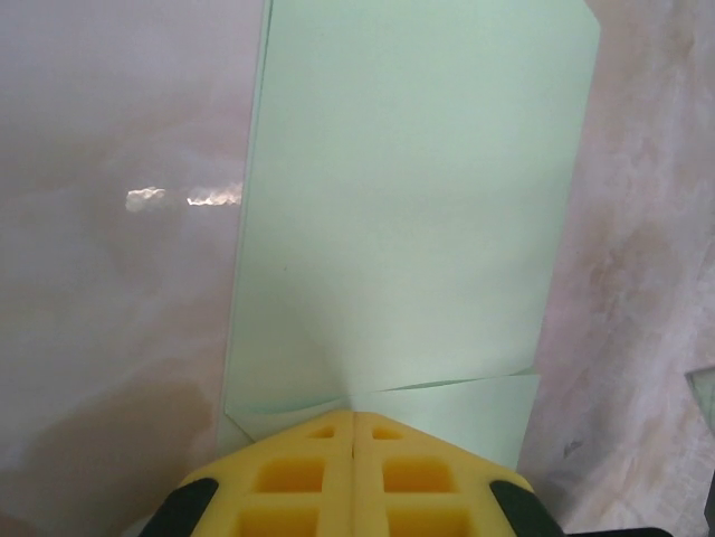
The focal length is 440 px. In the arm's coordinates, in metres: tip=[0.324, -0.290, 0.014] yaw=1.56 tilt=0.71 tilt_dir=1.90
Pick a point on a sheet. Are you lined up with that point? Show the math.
Sheet: pixel (413, 201)
Going straight down, the gripper lands at: (349, 429)
Gap right in the image: about 0.017 m
Gap up in the image: about 0.047 m
Image right, in the arm's axes = (cos(yaw), sin(yaw)) = (cos(1.56), sin(1.56)) = (0.011, 1.000)
Image up, in the arm's axes = (-sin(yaw), cos(yaw)) = (-1.000, 0.011)
Move = gap right * image right + gap up * image up = 0.017 * (0.011, 1.000) + 0.047 * (-1.000, 0.011) = (-0.047, 0.018) m
Goal = tip + move = (0.324, -0.290) + (-0.047, 0.018) = (0.277, -0.272) m
Distance to move = sqrt((-0.047)^2 + 0.018^2) = 0.050 m
Lined up (within 0.02 m)? 0.050 >= 0.02, so no
